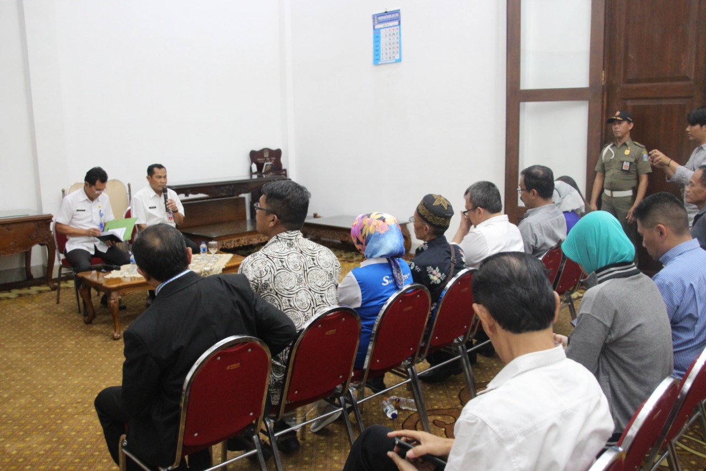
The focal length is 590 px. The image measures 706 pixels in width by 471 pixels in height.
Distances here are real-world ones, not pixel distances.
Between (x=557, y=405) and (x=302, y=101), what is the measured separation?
290 inches

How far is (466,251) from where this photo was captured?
138 inches

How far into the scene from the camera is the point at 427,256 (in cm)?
310

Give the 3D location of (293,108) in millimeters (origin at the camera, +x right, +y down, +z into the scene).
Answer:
(-846, -1794, 8344)

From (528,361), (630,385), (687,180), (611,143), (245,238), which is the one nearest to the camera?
(528,361)

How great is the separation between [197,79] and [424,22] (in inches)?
114

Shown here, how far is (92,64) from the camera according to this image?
6430 millimetres

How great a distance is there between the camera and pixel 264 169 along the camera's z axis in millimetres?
7887

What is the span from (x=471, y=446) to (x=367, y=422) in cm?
196

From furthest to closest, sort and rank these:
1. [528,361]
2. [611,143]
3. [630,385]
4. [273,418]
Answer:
[611,143]
[273,418]
[630,385]
[528,361]

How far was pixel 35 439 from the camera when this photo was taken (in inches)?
117

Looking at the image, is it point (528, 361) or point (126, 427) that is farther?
point (126, 427)

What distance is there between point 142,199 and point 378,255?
3.53 m

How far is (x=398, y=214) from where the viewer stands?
7.39 meters

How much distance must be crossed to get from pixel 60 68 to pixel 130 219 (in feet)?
7.64

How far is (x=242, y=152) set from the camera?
313 inches

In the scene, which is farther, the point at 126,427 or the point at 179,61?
the point at 179,61

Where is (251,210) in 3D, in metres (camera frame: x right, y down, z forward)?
(-1.38, -0.34, 8.03)

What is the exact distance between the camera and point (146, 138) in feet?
22.9

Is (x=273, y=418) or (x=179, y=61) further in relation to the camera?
(x=179, y=61)

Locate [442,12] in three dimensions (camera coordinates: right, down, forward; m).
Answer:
(1.00, -2.47, 6.57)

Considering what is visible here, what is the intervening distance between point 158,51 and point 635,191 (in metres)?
5.45

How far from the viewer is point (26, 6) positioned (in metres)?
5.85
